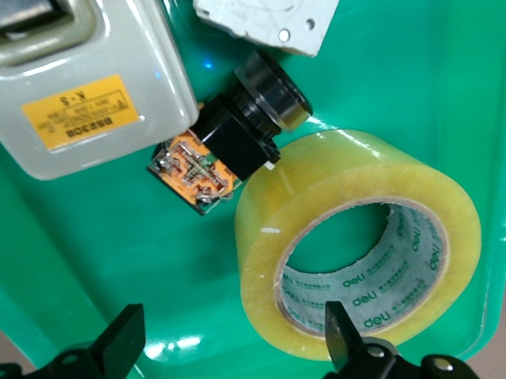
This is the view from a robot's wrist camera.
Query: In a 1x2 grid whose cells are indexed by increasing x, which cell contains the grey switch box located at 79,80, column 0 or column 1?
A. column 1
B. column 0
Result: B
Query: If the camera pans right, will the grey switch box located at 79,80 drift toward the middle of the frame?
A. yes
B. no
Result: B
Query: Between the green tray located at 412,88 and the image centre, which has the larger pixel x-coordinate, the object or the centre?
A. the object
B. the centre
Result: A
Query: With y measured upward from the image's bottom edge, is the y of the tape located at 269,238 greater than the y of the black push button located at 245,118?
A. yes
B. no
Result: B
